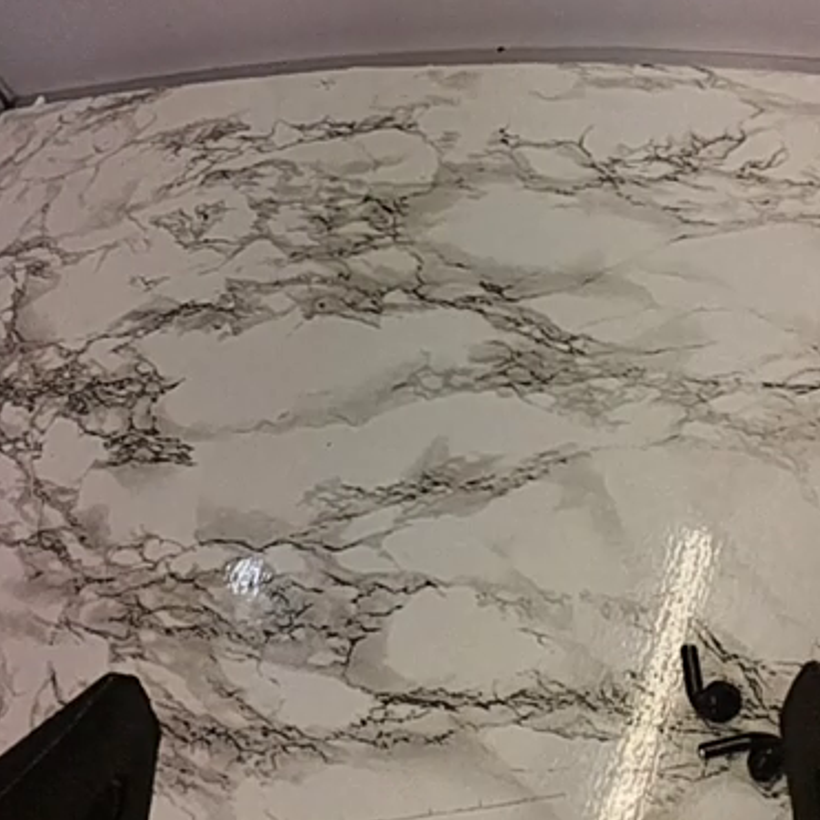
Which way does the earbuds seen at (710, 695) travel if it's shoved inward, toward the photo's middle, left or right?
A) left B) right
A)
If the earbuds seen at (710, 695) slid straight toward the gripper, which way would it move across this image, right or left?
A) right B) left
B)
